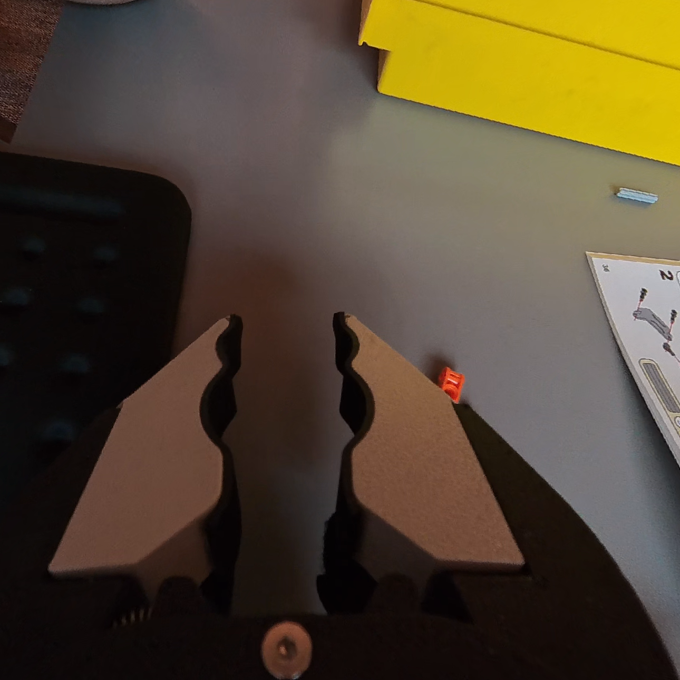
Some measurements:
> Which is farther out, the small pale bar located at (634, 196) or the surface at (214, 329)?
The small pale bar located at (634, 196)
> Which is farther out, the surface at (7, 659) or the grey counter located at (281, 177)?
The grey counter located at (281, 177)
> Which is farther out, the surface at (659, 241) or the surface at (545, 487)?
The surface at (659, 241)
